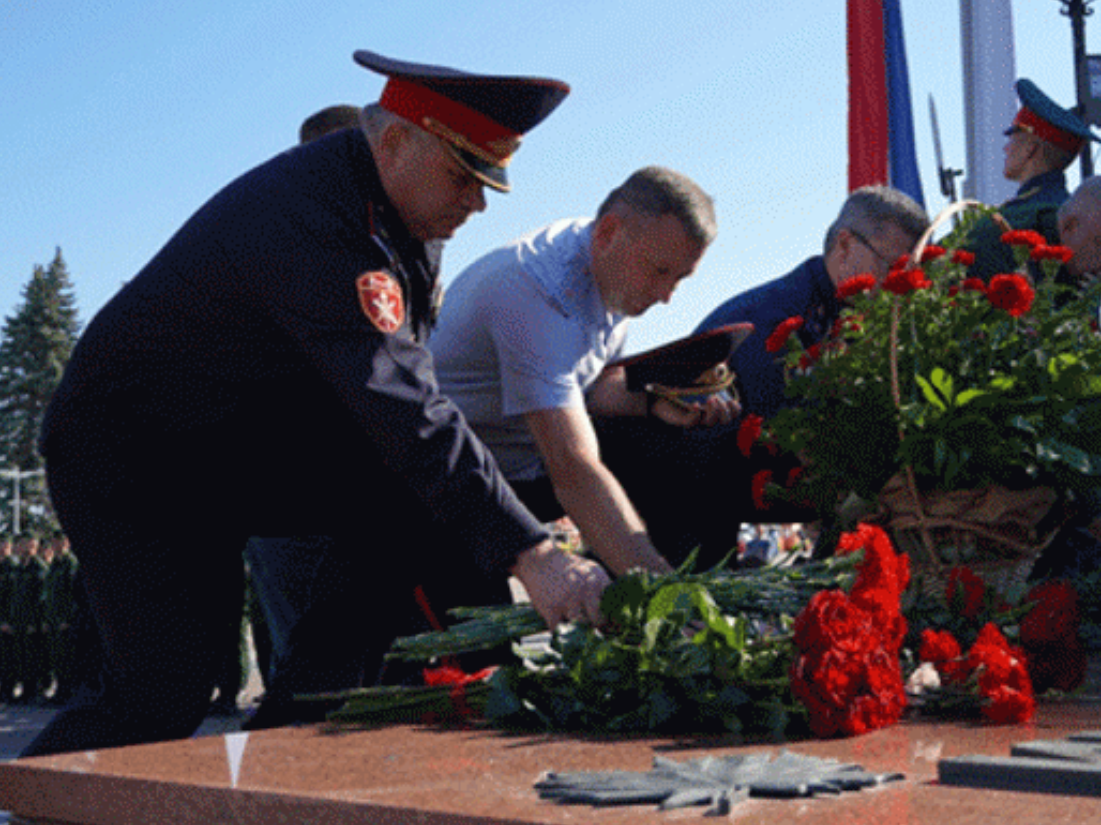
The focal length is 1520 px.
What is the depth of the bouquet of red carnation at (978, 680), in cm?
206.7
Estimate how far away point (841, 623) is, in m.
1.851
